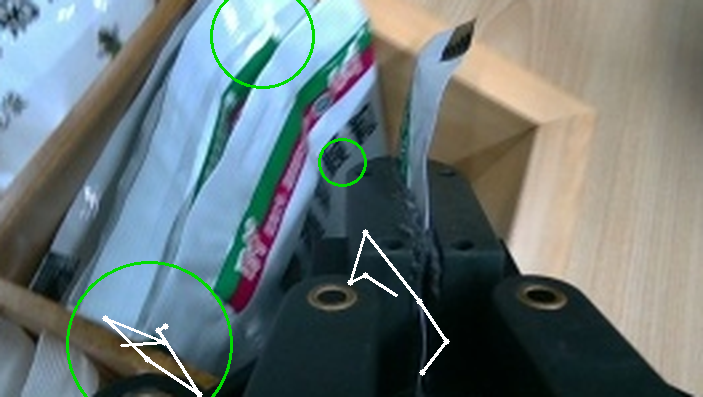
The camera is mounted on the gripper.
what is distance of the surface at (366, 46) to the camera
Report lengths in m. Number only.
0.107
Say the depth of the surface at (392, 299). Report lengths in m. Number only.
0.080
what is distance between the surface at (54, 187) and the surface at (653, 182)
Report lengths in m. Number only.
0.215
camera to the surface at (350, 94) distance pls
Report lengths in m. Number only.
0.108
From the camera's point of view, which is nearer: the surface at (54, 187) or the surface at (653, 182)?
surface at (54, 187)
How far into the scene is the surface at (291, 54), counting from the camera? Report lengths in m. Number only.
0.100
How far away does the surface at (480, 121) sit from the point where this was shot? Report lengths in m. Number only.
0.116
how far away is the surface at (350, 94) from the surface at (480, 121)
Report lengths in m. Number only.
0.027
